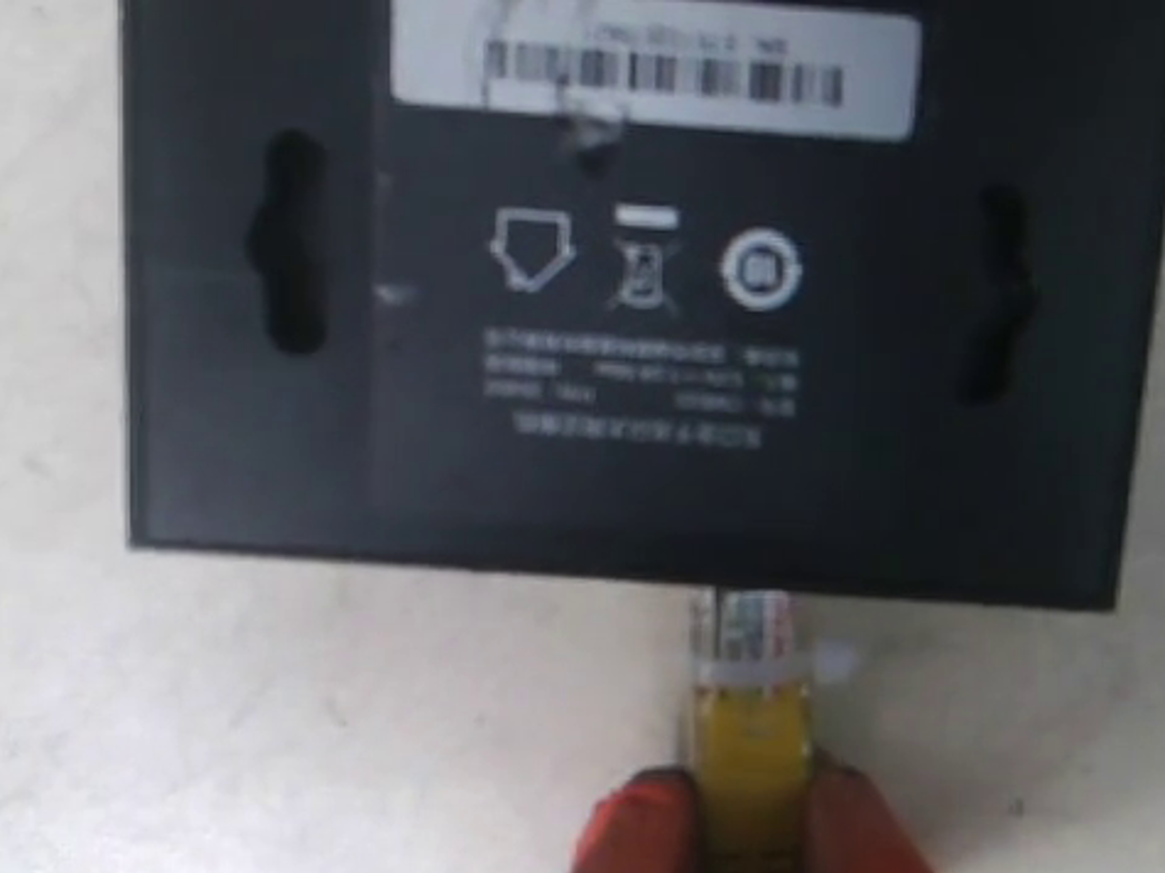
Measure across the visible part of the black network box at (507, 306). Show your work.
Physical span ~ 8.1 cm
Edges: (126, 306), (1153, 306)
Span in the image = 1153 - 126 = 1027 px
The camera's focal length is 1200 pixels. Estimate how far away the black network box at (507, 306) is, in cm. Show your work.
Distance from the camera = focal length * physical span / span in the image = 1200 * 8.1 / 1027 = 9.5 cm
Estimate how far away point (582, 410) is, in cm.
9.7
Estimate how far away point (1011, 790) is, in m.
0.13
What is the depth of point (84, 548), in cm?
12.9
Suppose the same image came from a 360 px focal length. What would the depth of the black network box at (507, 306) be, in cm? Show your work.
Distance from the camera = focal length * physical span / span in the image = 360 * 8.1 / 1027 = 2.8 cm
